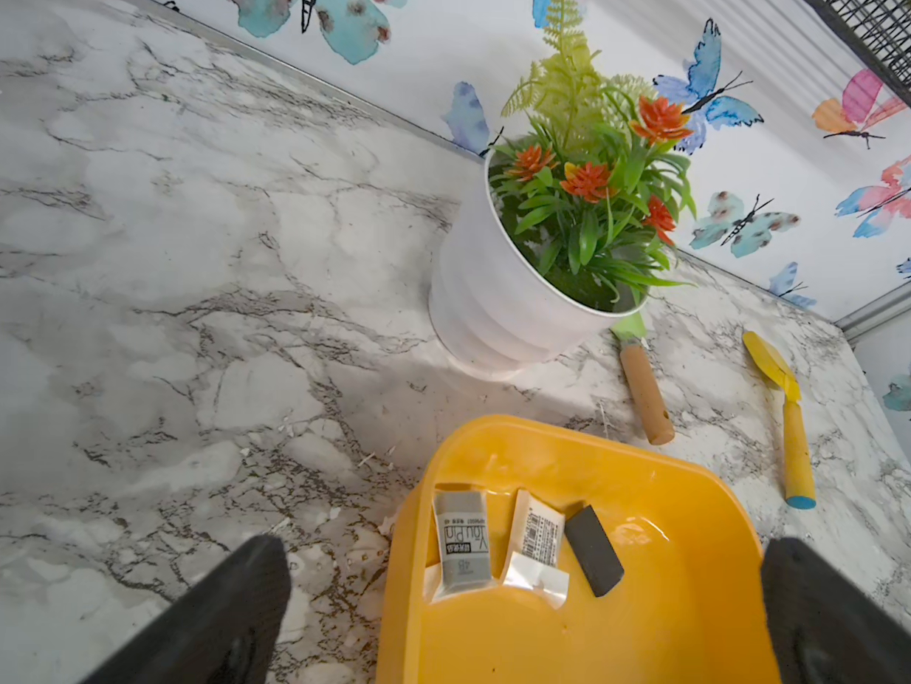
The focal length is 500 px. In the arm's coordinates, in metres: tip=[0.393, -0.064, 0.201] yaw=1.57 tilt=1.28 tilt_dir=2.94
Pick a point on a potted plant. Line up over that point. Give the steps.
Potted plant: pixel (555, 252)
Spot straight below the gripper: (275, 671)
Gap right in the image ≈ 0.068 m
Gap up in the image ≈ 0.172 m
Image right, in the arm's axes = (cos(yaw), sin(yaw)) = (cos(1.57), sin(1.57)) = (0.001, 1.000)
Image up, in the arm's axes = (-sin(yaw), cos(yaw)) = (-1.000, 0.001)
Move = gap right × image right + gap up × image up = 0.068 × (0.001, 1.000) + 0.172 × (-1.000, 0.001) = (-0.172, 0.068) m
Target = tip + move = (0.393, -0.064) + (-0.172, 0.068) = (0.221, 0.004) m
Length of the move = √((-0.172)² + 0.068²) = 0.185 m
Lined up already (within 0.02 m)? 0.185 ≥ 0.02, so no
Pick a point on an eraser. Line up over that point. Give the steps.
Eraser: pixel (585, 532)
Spot straight below the gripper: (275, 671)
Gap right in the image ≈ 0.165 m
Gap up in the image ≈ 0.077 m
Image right, in the arm's axes = (cos(yaw), sin(yaw)) = (cos(1.57), sin(1.57)) = (0.001, 1.000)
Image up, in the arm's axes = (-sin(yaw), cos(yaw)) = (-1.000, 0.001)
Move = gap right × image right + gap up × image up = 0.165 × (0.001, 1.000) + 0.077 × (-1.000, 0.001) = (-0.077, 0.165) m
Target = tip + move = (0.393, -0.064) + (-0.077, 0.165) = (0.316, 0.101) m
Length of the move = √((-0.077)² + 0.165²) = 0.182 m
Lined up already (within 0.02 m)? 0.182 ≥ 0.02, so no
